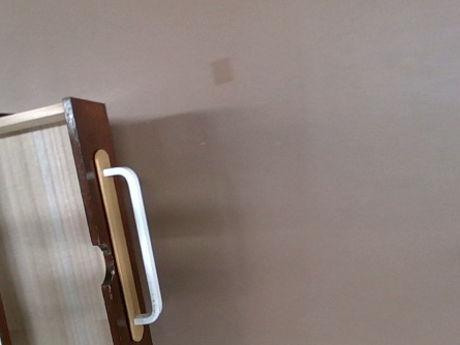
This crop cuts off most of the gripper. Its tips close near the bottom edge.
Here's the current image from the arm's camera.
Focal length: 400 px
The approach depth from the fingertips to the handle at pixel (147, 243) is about 9.5 inches.
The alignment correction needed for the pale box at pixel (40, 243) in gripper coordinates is 5.5 inches to the left and 1.3 inches down.
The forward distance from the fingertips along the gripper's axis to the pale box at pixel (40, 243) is 11.0 inches.
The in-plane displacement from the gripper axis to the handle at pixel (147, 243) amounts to 0.7 inches to the left and 0.9 inches down.
